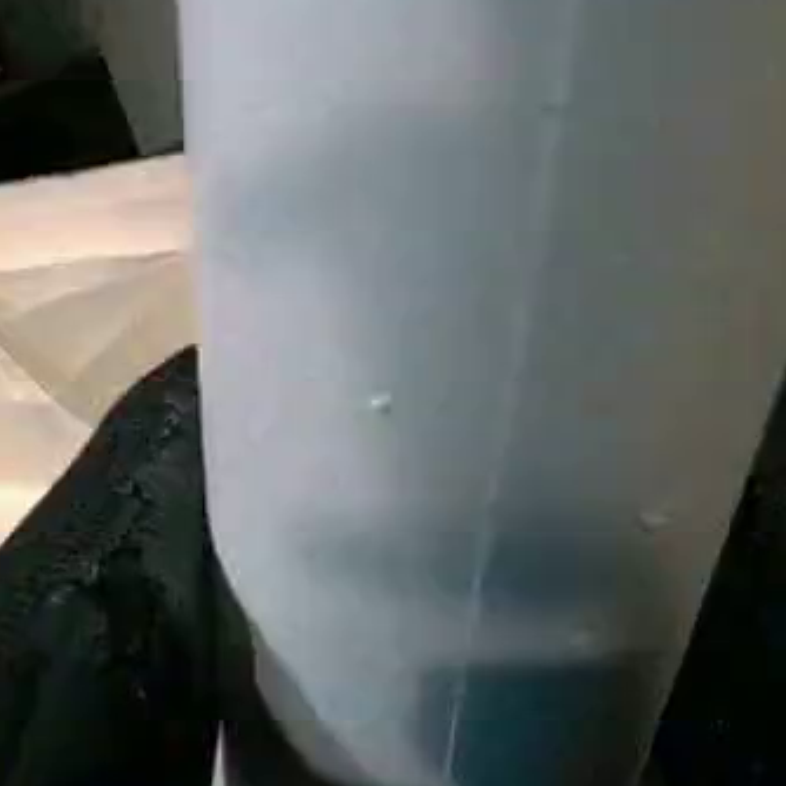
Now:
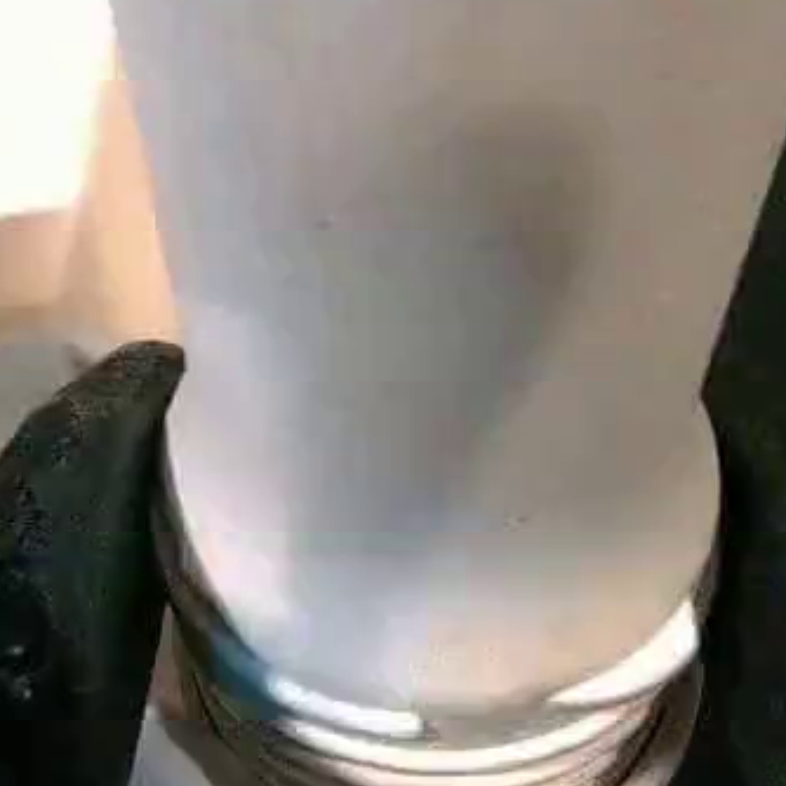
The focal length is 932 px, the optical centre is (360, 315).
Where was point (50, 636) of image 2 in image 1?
on the gripper
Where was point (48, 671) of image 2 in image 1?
on the gripper
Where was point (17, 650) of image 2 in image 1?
on the gripper
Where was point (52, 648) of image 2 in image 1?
on the gripper
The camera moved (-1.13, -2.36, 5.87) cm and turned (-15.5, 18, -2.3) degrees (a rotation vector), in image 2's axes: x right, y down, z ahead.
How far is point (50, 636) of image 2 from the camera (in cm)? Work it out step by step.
Match in image 1: it moves with the camera, so can't triangulate
Depth ≈ 7.0 cm
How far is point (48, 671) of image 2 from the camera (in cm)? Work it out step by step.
Match in image 1: it moves with the camera, so can't triangulate
Depth ≈ 7.0 cm
